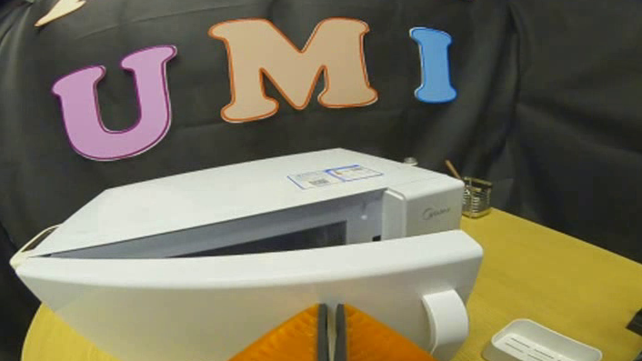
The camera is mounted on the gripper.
How far is the white microwave at (240,189) from me, looking through this camera, in millimeters? Tell me briefly.
Answer:
Its depth is about 265 millimeters.
Less than 1300 millimeters from the camera: is that where the point at (184,158) is? (yes/no)
Answer:
yes
Is the camera closer to the round white handle at (445,322) than to the tray at (541,353)? (yes/no)
Answer:
yes
Find the distance between the point at (145,293) and the camera. Measure in millimeters. Tell me briefly.
Answer:
It's roughly 123 millimeters from the lens.
As seen in the photo, which lies farther from the camera: the point at (504,77) or the point at (363,288)? Tell me briefly.
Answer:
I'd go with the point at (504,77).
Quick one: the point at (155,243) or the point at (121,54), which is farther out from the camera? Tell me briefly.
Answer:
The point at (121,54) is further away.
What distance is there between the round white handle at (445,322) and the white microwave at (240,189), in millimeters? Tell me briefly.
Answer:
I'd say 211 millimeters.
